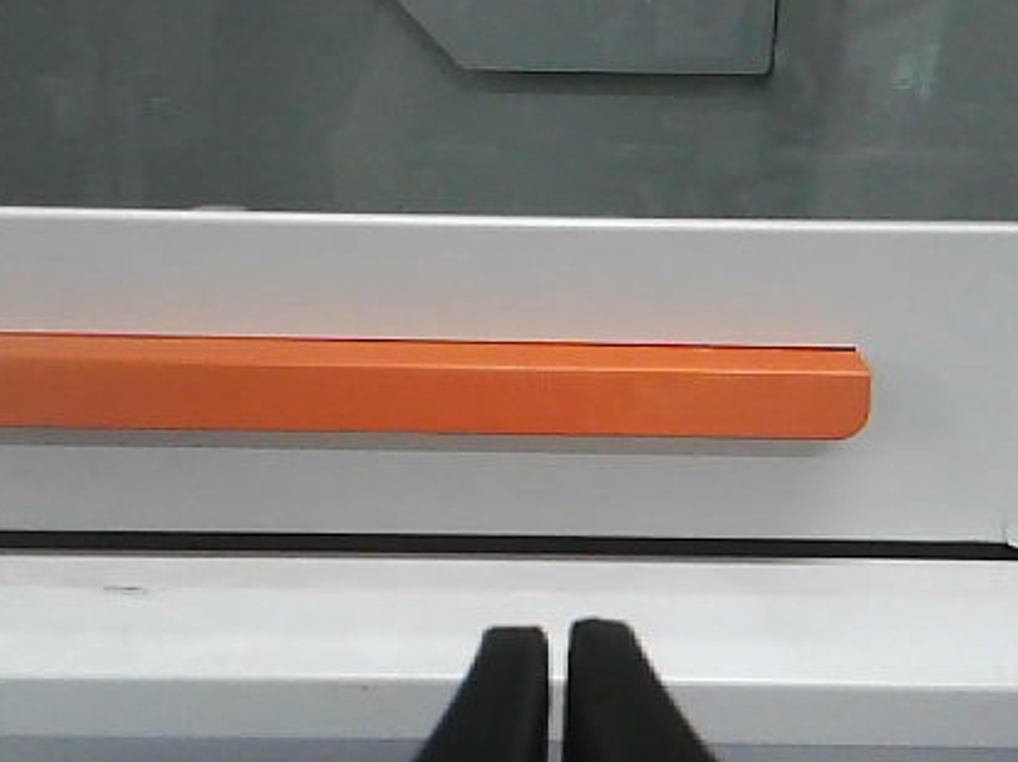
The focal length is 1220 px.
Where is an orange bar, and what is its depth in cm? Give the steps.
Location: (313, 387)
Endpoints: (319, 433), (321, 339)
Apparent size = √((321 − 319)² + (433 − 339)²) = 94 px
True size ≈ 3.0 cm
Distance from the camera = focal length × true size ÷ apparent size = 1220 × 3.0 ÷ 94 = 38.9 cm
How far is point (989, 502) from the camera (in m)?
0.390
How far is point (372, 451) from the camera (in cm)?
38.0
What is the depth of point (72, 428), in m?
0.371
